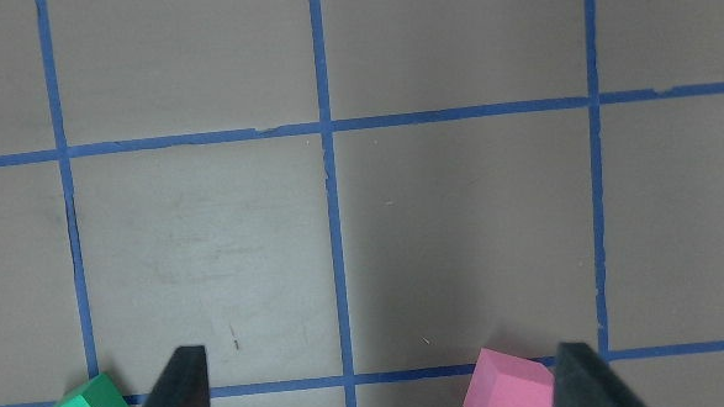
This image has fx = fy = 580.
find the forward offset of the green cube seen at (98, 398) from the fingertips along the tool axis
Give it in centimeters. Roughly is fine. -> Around 31 centimeters.
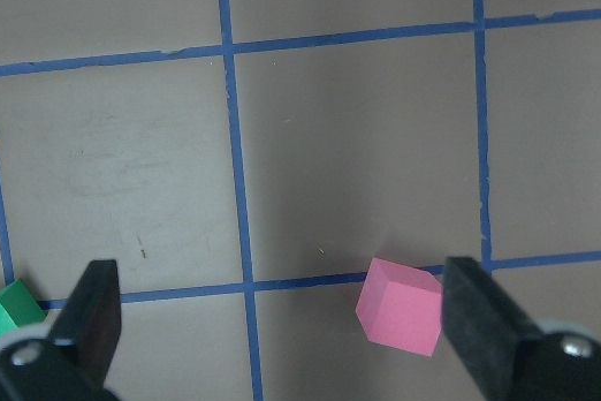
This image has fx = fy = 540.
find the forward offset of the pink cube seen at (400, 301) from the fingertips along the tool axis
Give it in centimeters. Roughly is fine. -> Around 28 centimeters.
